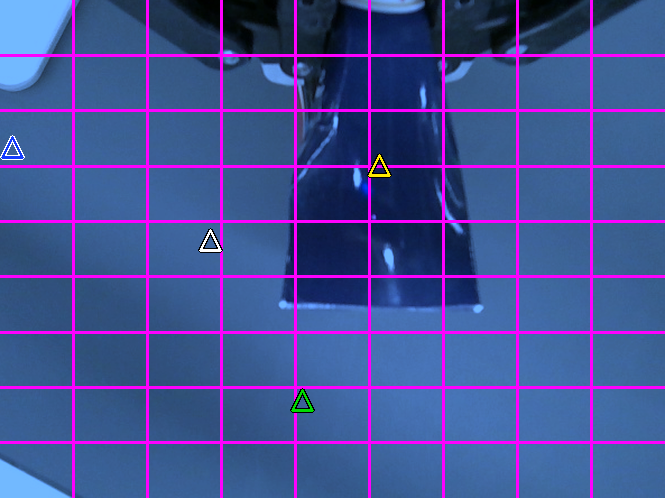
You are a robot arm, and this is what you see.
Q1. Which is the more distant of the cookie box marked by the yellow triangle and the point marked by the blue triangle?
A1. the point marked by the blue triangle

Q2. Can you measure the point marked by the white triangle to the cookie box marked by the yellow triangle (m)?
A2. about 0.426 m

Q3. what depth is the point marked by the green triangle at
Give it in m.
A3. about 0.451 m

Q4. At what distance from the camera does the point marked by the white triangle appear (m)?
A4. about 0.488 m

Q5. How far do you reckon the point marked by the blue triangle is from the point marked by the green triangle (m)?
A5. about 0.459 m

